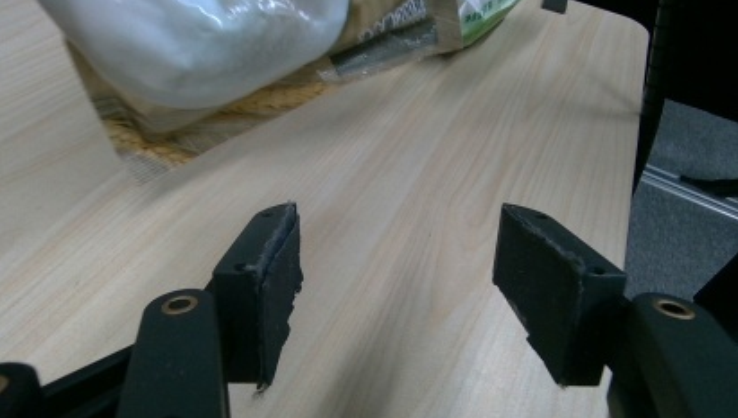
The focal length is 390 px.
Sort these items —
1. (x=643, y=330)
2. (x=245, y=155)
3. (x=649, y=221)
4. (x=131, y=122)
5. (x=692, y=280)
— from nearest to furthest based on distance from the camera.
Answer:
1. (x=643, y=330)
2. (x=131, y=122)
3. (x=245, y=155)
4. (x=692, y=280)
5. (x=649, y=221)

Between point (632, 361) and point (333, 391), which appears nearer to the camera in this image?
point (632, 361)

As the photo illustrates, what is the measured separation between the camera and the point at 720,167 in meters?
1.225

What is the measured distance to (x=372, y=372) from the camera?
0.143 meters

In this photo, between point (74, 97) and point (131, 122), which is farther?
point (74, 97)

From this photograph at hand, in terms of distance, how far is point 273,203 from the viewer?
18.4 centimetres

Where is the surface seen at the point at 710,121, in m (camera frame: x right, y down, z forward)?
(1.193, -0.308, 1.365)

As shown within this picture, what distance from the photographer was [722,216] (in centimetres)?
109.5

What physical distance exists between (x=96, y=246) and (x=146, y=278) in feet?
0.093

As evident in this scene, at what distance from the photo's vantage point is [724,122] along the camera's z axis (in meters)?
1.370

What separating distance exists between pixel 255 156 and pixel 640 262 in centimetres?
107.4

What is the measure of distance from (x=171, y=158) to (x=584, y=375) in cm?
17.2

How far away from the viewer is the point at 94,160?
187 millimetres

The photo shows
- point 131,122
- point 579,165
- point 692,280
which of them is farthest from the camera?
point 692,280

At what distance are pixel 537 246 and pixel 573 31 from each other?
312mm

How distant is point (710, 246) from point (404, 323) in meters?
1.241

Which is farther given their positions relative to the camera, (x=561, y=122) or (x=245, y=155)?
(x=561, y=122)

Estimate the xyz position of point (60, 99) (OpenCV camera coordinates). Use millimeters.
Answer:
(-169, -60, 210)

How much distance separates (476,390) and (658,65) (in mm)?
251

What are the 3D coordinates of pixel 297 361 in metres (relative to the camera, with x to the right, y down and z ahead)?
(-0.026, 0.056, 0.142)

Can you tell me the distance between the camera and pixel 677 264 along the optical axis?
0.981m

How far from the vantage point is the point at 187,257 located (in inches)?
6.38

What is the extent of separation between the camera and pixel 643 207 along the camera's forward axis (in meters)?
1.080
